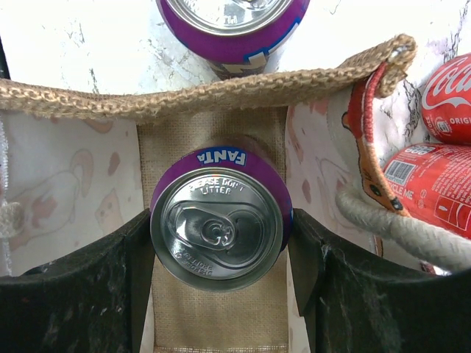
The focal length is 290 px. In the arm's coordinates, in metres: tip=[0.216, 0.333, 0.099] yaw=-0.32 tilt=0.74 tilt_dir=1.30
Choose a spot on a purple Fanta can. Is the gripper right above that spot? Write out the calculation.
Purple Fanta can: at (217, 225)
Spot straight below the gripper: (223, 213)
Gap right in the image ≈ 0.000 m
Gap up in the image ≈ 0.004 m
Image right, in the arm's axes = (cos(yaw), sin(yaw)) = (cos(-0.32), sin(-0.32)) = (0.949, -0.315)
Image up, in the arm's axes = (-sin(yaw), cos(yaw)) = (0.315, 0.949)
Move = gap right × image right + gap up × image up = 0.000 × (0.949, -0.315) + 0.004 × (0.315, 0.949) = (0.001, 0.004) m
Target = tip + move = (0.216, 0.333) + (0.001, 0.004) = (0.217, 0.337) m
Distance to move = √(0.001² + 0.004²) = 0.004 m
Lined up (within 0.02 m)? 0.004 < 0.02, so yes
